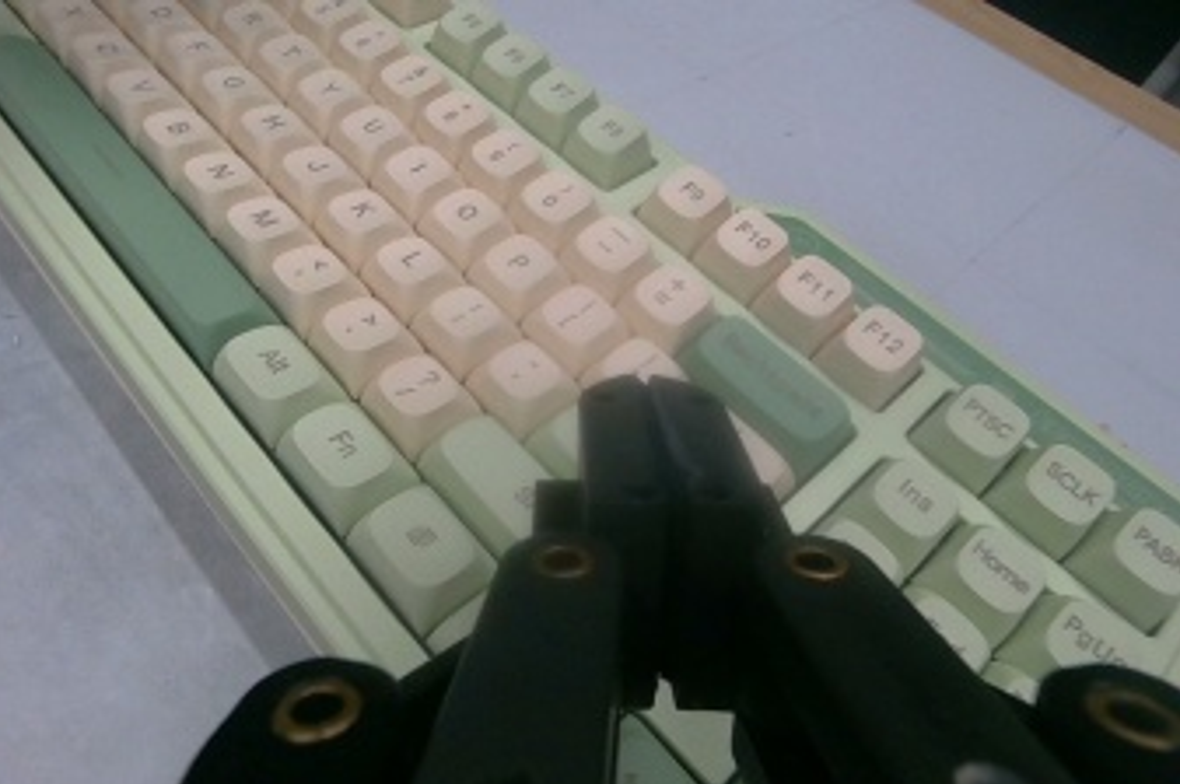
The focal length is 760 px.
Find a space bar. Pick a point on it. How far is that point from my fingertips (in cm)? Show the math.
Where the fingertips would meet: pixel (639, 478), depth ≈ 11.2 cm
Space bar: pixel (197, 288), depth ≈ 15.3 cm
Forward = object depth − fingertip depth = 15.3 − 11.2 = 4.1 cm
Right of the fingertips ≈ -8.6 cm
Down from the fingertips ≈ -3.5 cm
Straight-line distance = √(forward² + right² + down²) = √(4.1² + (-8.6)² + (-3.5)²) = 10.1 cm
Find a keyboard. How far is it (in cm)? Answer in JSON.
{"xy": [365, 236], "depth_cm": 16.7}
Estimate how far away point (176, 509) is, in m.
0.15
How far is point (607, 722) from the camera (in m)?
0.06
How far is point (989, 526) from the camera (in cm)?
14.2
